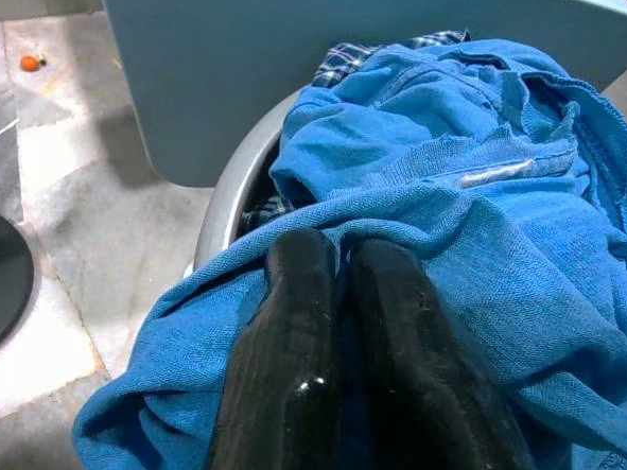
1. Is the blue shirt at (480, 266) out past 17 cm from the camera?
no
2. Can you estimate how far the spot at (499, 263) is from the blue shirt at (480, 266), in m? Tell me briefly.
The estimated distance from the spot at (499, 263) to the blue shirt at (480, 266) is 0.004 m.
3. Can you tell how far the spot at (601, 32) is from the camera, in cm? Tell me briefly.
From the viewpoint of this photo, the spot at (601, 32) is 30.2 cm away.
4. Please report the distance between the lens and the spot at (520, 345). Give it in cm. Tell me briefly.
The spot at (520, 345) lies at roughly 8.6 cm from the camera.
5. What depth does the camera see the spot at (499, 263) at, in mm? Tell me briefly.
The camera is separated from the spot at (499, 263) by 98 mm.
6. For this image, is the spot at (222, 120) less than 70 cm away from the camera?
yes
